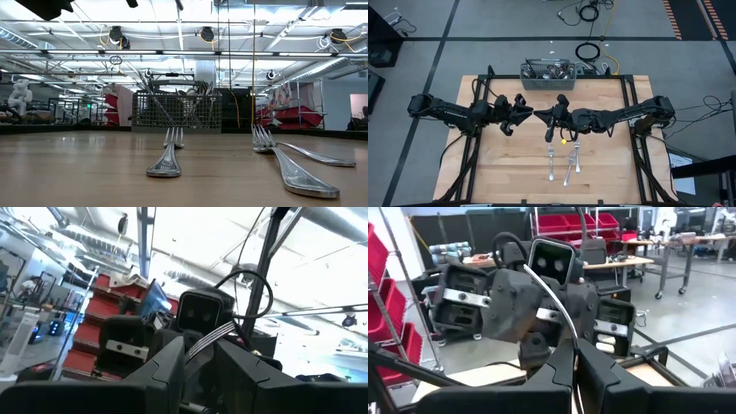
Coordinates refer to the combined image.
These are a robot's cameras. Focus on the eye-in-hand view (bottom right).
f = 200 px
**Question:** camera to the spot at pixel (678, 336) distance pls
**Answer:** about 226 cm

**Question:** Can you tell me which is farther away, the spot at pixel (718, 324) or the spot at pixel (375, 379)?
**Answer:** the spot at pixel (718, 324)

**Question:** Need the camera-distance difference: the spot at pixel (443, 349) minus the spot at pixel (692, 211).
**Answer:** about -223 cm

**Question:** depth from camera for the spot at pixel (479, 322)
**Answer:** about 18 cm

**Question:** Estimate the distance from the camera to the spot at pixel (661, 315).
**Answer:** about 278 cm

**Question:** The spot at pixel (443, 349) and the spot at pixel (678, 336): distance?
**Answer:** about 281 cm

